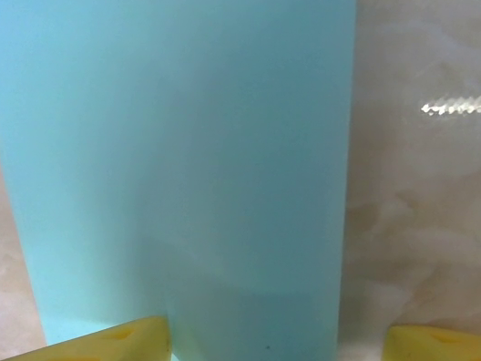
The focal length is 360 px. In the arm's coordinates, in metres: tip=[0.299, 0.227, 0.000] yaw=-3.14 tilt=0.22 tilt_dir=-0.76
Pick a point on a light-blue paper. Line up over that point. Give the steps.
Light-blue paper: pixel (168, 108)
Spot straight below the gripper: (284, 333)
Gap right in the picture: about -0.022 m
Gap up in the picture: about 0.057 m
Picture right, in the arm's axes = (cos(yaw), sin(yaw)) = (cos(-3.14), sin(-3.14)) = (-1.000, -0.002)
Picture up, in the arm's axes = (-sin(yaw), cos(yaw)) = (0.002, -1.000)
Move = gap right * picture right + gap up * picture up = -0.022 * (-1.000, -0.002) + 0.057 * (0.002, -1.000) = (0.022, -0.057) m
New position = tip + move = (0.299, 0.227) + (0.022, -0.057) = (0.321, 0.170) m
Length of the move = sqrt(0.022^2 + (-0.057)^2) = 0.061 m
Already lined up (within 0.02 m)? 0.061 >= 0.02, so no
